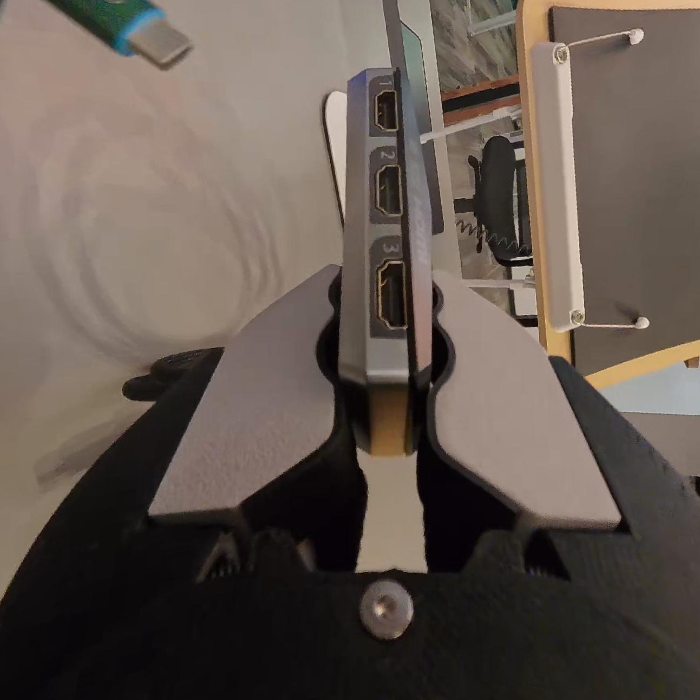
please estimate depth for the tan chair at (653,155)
33.0 cm.

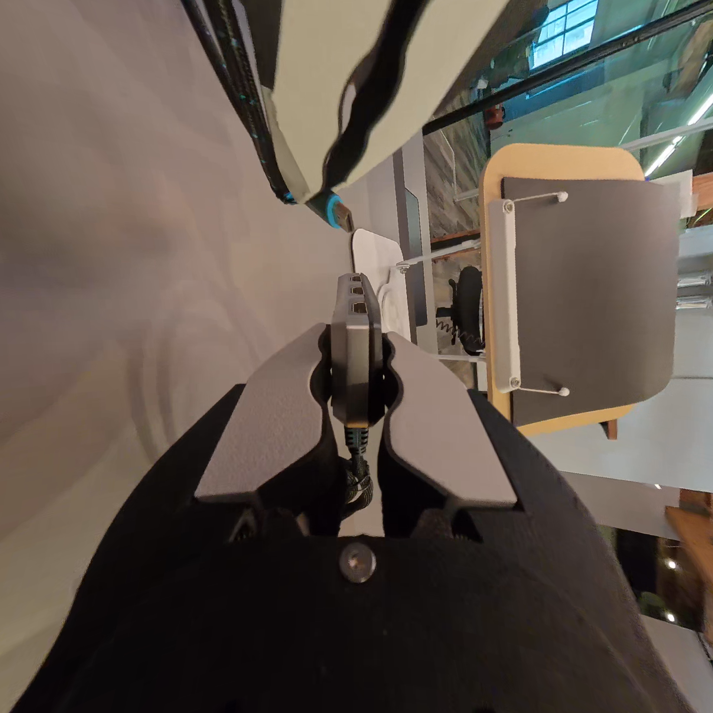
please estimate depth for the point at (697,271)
322.8 cm.

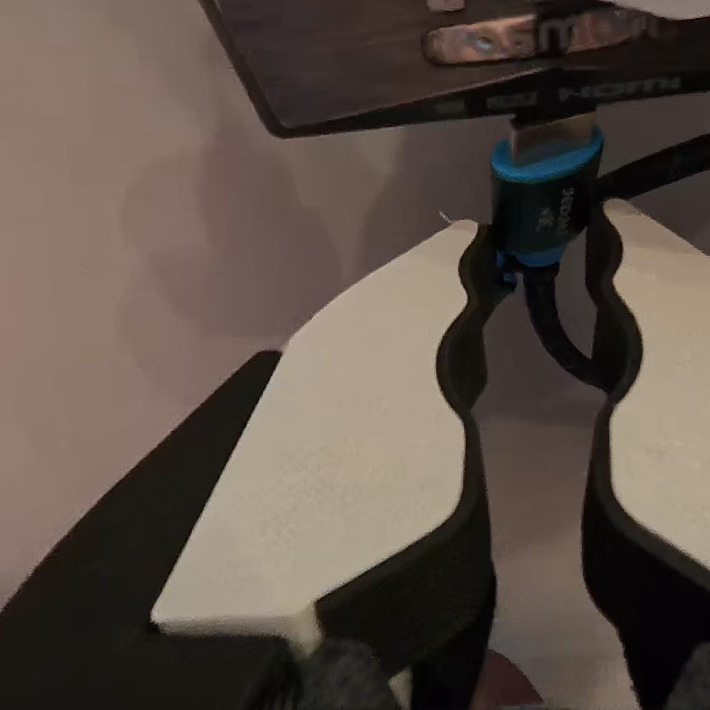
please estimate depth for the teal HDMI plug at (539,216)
12.3 cm.

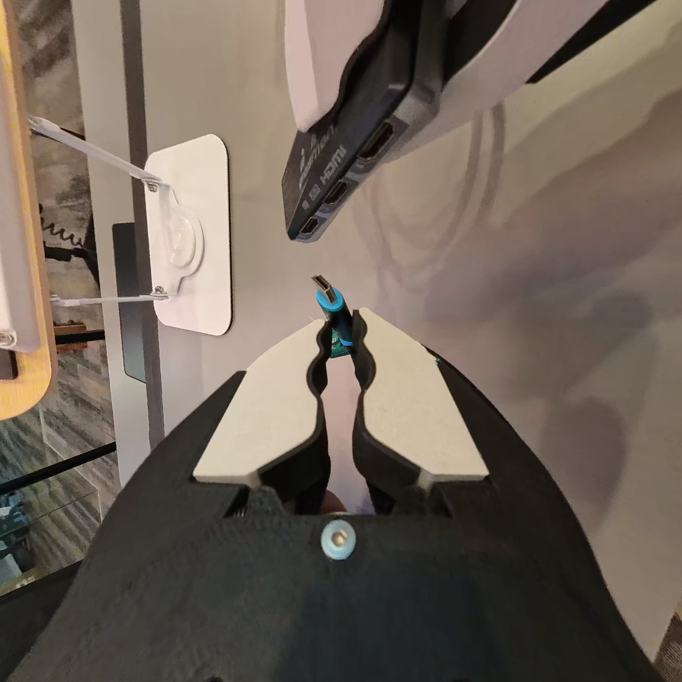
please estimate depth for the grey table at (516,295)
19.7 cm.

